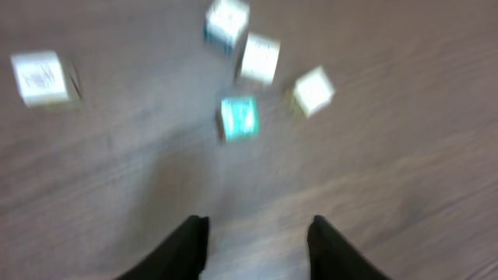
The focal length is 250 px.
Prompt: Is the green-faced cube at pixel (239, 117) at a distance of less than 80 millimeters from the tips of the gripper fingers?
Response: Nope

